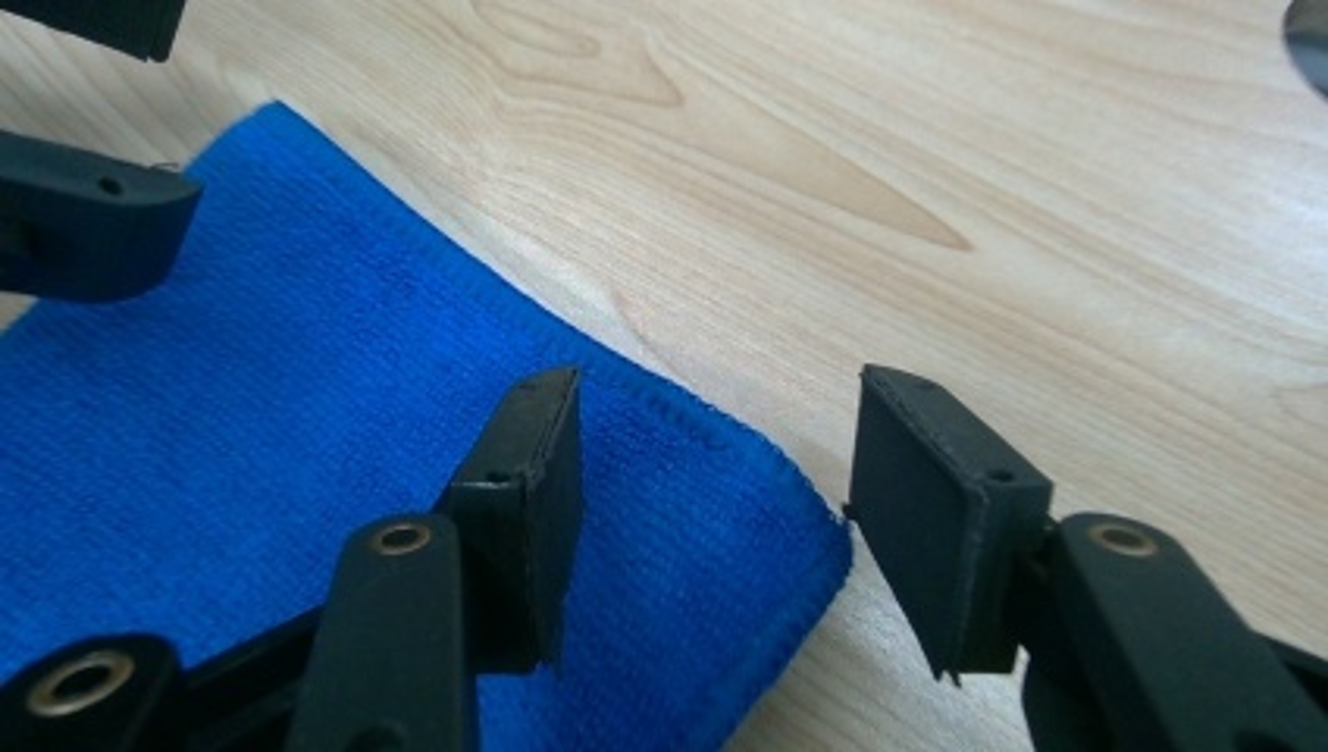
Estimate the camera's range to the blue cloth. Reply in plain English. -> The blue cloth sits about 4.7 inches away.
